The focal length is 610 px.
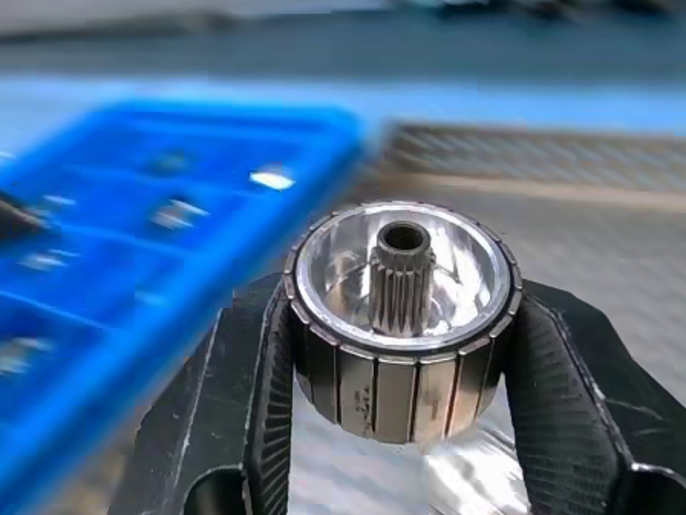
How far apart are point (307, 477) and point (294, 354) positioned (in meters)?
0.15

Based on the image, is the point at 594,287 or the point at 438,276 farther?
the point at 594,287

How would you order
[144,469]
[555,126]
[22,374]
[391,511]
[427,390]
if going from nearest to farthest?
[144,469] < [427,390] < [391,511] < [22,374] < [555,126]

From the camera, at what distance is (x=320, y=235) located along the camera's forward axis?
0.09 meters

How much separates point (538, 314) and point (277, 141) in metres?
0.31

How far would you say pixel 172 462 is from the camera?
60mm

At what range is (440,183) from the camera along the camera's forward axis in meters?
0.36

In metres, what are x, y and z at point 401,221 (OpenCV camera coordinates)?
(0.009, -0.005, 0.089)

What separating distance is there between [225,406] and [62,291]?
274mm

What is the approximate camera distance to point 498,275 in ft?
0.29

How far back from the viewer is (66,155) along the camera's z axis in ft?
1.35

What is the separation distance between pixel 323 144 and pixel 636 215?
166mm

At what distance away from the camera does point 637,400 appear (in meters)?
0.07

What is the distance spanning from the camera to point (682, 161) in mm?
315

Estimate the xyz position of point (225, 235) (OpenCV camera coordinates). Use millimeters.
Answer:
(-52, -10, 267)

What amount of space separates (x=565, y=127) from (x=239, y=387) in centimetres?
31.4

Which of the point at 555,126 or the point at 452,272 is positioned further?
the point at 555,126

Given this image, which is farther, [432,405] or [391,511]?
[391,511]

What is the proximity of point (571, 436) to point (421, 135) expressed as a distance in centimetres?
32.4

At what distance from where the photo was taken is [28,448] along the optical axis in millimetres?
187

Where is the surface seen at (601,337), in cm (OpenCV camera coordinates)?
(3.1, 1.0, 7.4)

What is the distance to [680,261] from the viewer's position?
282mm

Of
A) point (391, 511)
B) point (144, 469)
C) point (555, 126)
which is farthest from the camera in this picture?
point (555, 126)
